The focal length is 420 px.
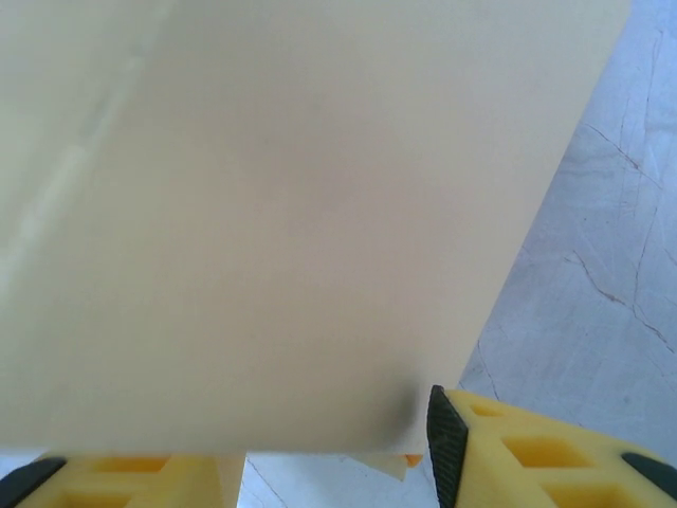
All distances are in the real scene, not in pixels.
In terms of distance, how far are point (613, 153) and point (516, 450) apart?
145 millimetres

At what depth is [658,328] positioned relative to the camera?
16.3cm

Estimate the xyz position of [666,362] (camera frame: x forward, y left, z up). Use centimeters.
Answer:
(16.2, -13.1, -4.2)

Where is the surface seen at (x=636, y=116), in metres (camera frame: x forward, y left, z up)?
(0.167, -0.123, 0.056)

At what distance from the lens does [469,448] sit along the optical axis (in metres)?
0.07

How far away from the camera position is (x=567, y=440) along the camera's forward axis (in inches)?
2.62

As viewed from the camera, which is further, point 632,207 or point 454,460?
point 632,207

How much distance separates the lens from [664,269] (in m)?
0.16

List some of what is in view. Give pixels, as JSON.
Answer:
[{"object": "box", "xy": [296, 212]}]

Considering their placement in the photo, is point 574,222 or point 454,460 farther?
point 574,222

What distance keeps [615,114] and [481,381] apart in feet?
0.39

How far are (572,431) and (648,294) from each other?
0.417 feet

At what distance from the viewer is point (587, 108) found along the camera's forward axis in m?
0.16

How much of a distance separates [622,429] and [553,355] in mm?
40

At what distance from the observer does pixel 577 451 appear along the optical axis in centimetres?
6.4

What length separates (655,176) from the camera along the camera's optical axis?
0.545 ft

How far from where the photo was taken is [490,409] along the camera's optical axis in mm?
79
